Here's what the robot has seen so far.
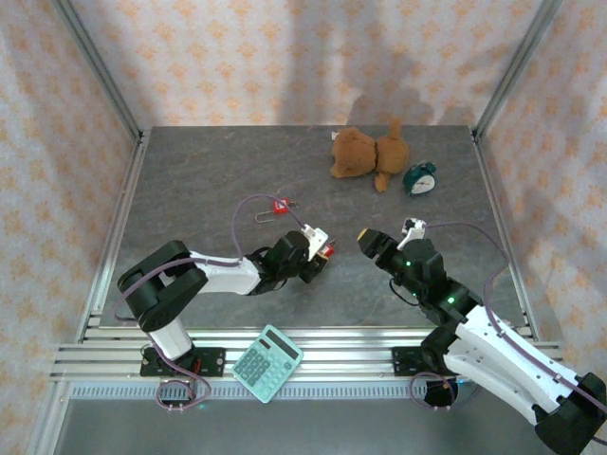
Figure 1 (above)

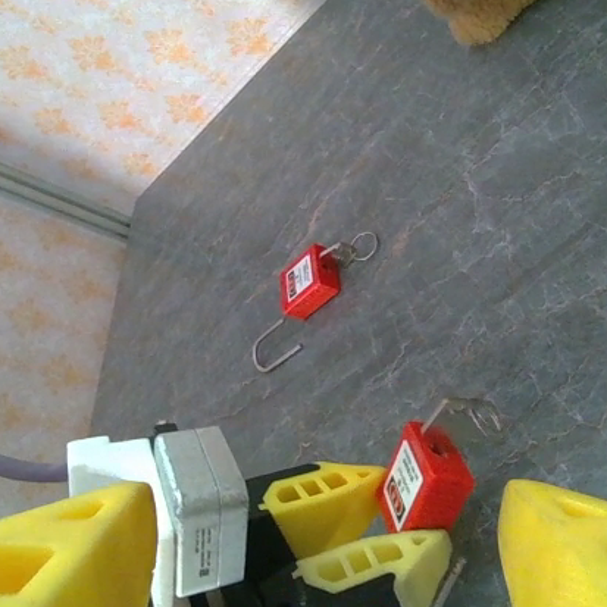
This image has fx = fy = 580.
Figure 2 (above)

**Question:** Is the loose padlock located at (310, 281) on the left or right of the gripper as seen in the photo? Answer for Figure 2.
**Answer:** Left

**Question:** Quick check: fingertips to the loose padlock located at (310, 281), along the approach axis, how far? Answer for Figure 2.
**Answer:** 30.4 cm

